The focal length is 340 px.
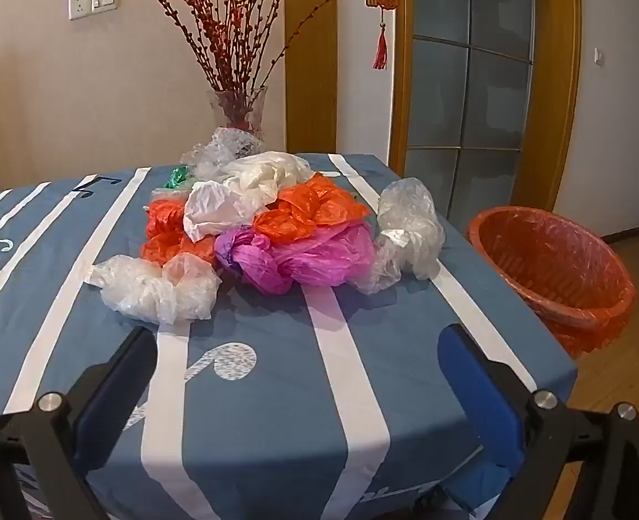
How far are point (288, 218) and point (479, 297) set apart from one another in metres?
0.204

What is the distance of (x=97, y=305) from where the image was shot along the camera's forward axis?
0.913 feet

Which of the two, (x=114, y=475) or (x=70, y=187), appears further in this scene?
(x=70, y=187)

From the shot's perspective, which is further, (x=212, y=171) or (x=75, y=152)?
(x=75, y=152)

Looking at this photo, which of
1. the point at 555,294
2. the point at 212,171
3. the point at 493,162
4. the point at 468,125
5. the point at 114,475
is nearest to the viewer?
the point at 114,475

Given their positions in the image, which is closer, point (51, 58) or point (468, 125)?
point (51, 58)

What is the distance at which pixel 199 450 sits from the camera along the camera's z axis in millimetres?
179

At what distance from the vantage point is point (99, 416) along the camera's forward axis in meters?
0.066

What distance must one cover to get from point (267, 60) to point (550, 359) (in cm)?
98.9

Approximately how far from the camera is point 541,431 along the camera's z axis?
59 mm

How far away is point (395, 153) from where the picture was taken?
3.674ft

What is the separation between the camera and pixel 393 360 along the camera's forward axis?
0.824 ft

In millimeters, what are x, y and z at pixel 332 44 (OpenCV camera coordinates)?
(48, -641, 869)

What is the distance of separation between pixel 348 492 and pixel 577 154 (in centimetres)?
190.5

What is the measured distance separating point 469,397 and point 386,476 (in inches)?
7.49

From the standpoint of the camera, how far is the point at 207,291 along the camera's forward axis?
0.262 meters

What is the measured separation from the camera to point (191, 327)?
0.881ft

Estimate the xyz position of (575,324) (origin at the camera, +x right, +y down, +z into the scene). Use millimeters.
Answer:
(291, 78, 300)

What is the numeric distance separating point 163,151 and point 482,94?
143.5 centimetres

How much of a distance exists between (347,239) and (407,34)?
0.945m

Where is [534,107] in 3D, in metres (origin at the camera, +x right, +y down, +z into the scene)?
(1.148, -0.770, 1.396)

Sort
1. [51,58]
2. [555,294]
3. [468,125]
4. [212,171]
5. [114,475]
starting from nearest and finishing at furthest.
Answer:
1. [114,475]
2. [212,171]
3. [555,294]
4. [51,58]
5. [468,125]

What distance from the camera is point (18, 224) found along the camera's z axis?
40.7cm
